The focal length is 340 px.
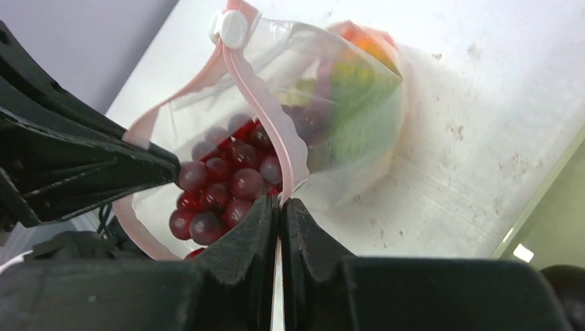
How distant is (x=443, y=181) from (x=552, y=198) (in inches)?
3.84

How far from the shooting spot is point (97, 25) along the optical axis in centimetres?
53.9

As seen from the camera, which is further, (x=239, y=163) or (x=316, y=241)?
(x=239, y=163)

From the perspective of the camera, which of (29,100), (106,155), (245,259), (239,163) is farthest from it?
(239,163)

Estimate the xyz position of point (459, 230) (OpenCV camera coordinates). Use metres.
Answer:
(0.173, 0.067, 0.355)

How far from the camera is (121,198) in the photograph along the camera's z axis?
20.3 centimetres

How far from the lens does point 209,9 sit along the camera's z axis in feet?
1.848

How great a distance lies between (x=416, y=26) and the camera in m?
0.418

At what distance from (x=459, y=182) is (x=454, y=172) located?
0.45 inches

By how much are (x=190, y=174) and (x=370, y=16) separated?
353 millimetres

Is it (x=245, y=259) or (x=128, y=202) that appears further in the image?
(x=128, y=202)

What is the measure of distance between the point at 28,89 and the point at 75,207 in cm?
6.9

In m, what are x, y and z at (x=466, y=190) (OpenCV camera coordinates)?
(0.183, 0.026, 0.360)

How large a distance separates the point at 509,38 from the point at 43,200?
45.2cm

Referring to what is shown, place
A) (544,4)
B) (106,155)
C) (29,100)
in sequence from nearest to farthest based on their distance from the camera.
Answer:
1. (29,100)
2. (106,155)
3. (544,4)

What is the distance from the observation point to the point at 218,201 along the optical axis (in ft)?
0.666

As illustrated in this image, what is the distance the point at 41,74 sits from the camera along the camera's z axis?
0.592 feet

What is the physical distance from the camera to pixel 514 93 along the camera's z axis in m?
0.361

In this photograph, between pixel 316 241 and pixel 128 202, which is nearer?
pixel 316 241

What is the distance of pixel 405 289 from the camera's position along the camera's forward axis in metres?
0.032

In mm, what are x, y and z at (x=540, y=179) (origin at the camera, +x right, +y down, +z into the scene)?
(245, 14, 337)

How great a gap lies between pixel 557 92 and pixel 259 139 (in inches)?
12.69

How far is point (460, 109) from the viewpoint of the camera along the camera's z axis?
379 mm
